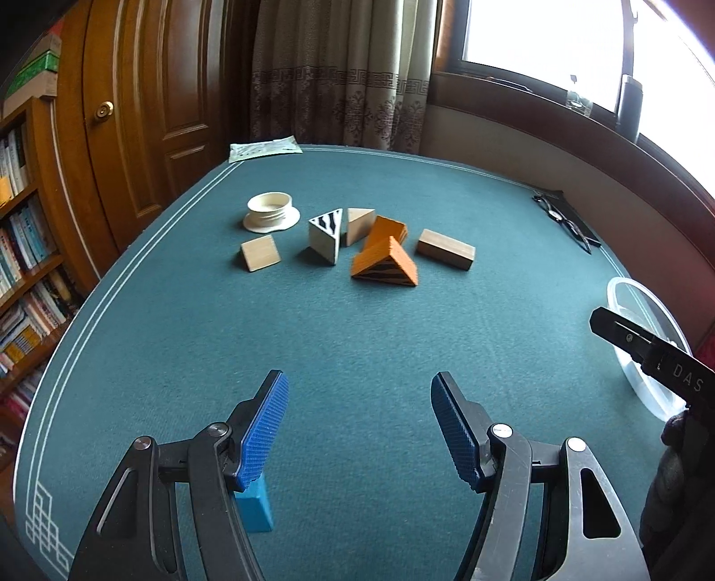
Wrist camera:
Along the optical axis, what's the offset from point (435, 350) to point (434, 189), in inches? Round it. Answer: approximately 8 inches
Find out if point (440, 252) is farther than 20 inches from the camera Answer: no
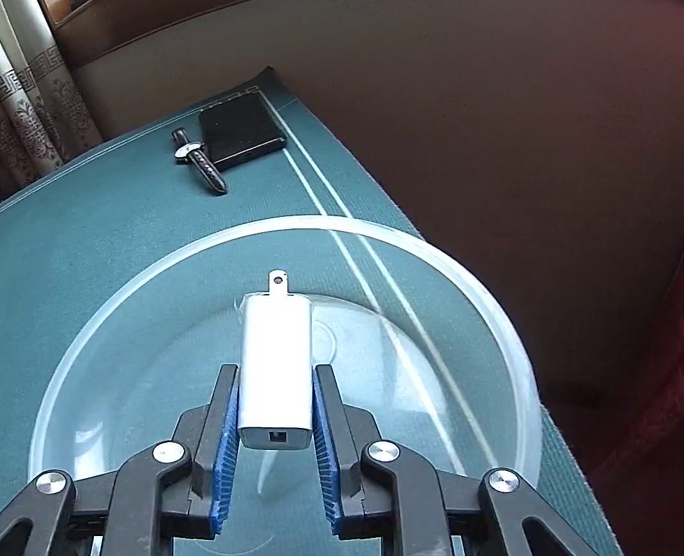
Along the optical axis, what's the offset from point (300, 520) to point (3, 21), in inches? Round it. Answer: approximately 11 inches
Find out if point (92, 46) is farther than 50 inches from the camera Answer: no
